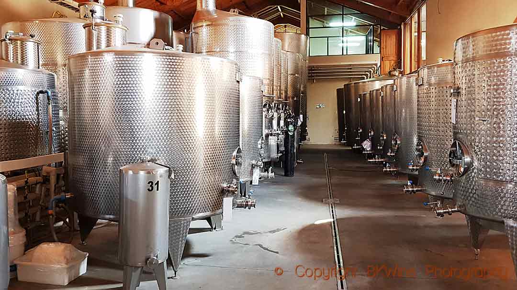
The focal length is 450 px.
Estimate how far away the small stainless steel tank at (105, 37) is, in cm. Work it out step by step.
Edge pixels: (85, 37), (126, 32)
Physical span ≈ 35.1 cm
Span in the image = √((126 - 85)² + (37 - 32)²) = 41 px
Distance = focal length × physical span / span in the image = 450 × 35.1 / 41 = 385.2 cm
